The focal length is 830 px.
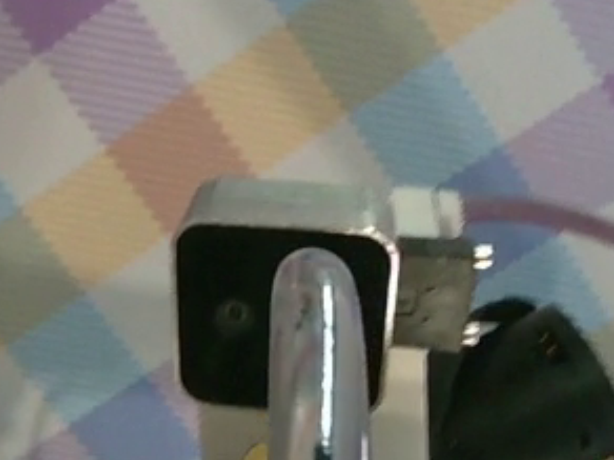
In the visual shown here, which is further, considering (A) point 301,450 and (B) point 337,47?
(B) point 337,47

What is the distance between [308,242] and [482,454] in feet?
0.412

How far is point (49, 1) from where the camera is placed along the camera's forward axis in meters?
0.641

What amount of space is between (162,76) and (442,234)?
51.8cm

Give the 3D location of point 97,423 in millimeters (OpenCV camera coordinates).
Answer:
(-182, 169, 714)

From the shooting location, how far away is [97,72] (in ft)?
2.142

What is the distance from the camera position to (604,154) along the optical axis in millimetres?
658

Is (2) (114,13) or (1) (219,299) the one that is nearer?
(1) (219,299)

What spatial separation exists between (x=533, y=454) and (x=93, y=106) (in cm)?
50.5

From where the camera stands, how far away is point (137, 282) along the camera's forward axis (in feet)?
2.258

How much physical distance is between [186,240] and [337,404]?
90 millimetres

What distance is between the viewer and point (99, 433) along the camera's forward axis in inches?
28.19

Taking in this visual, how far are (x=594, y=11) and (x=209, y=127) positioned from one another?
1.016ft

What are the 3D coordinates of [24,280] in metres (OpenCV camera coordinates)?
(-0.238, 0.043, 0.689)

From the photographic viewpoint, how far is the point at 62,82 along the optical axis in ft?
2.149

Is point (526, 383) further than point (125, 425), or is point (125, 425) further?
point (125, 425)

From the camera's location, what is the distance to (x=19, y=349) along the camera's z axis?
0.701 metres

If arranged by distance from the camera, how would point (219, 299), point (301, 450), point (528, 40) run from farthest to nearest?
point (528, 40) → point (219, 299) → point (301, 450)

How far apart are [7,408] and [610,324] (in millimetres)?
521

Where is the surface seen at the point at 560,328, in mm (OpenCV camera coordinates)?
(79, 31, 258)

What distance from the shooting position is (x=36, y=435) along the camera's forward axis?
2.352 ft

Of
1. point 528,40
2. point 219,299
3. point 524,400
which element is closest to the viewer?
point 219,299

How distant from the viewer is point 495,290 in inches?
26.96
